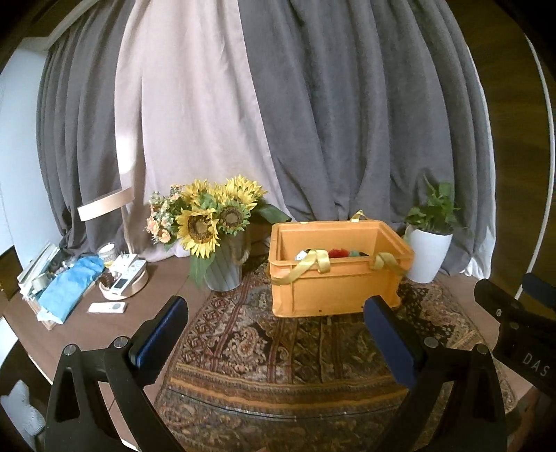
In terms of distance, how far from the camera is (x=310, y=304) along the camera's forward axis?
0.423 meters

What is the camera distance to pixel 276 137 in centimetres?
55.6

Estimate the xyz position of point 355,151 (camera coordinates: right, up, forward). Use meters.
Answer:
(0.220, 0.233, 0.525)

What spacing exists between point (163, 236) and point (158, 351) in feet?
1.224

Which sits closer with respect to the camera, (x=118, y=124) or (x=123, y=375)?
(x=123, y=375)

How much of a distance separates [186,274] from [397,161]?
72.2cm

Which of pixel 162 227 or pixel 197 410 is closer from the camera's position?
pixel 197 410

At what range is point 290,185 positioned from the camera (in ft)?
2.078

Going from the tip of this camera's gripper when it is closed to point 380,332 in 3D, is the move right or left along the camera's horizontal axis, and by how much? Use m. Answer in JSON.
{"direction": "right", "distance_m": 0.049}

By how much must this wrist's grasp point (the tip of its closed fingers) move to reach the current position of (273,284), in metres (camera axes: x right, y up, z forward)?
(-0.004, -0.063, 0.295)

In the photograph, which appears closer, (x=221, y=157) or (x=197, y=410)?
(x=197, y=410)

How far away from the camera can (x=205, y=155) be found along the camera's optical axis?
1.786ft

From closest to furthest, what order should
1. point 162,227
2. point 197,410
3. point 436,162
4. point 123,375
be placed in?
point 123,375, point 197,410, point 162,227, point 436,162

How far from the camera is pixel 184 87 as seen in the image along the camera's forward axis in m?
0.445

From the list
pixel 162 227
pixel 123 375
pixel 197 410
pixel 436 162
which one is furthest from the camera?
pixel 436 162

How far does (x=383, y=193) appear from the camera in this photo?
0.525 metres

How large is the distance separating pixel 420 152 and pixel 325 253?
411 mm

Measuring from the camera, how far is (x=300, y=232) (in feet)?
1.741

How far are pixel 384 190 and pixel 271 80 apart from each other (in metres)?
0.425

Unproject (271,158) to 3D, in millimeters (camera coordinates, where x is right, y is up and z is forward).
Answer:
(-11, 234, 614)

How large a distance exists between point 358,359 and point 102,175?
0.905 m

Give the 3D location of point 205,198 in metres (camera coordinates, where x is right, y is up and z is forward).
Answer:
(-0.137, 0.073, 0.397)

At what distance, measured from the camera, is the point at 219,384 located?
28.8cm

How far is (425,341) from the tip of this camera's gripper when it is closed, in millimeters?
92

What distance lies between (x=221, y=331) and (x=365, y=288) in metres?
0.308

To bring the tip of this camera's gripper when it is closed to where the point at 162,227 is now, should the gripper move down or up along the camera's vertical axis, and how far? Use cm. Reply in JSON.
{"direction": "up", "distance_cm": 5.2}

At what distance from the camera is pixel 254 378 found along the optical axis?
0.300 m
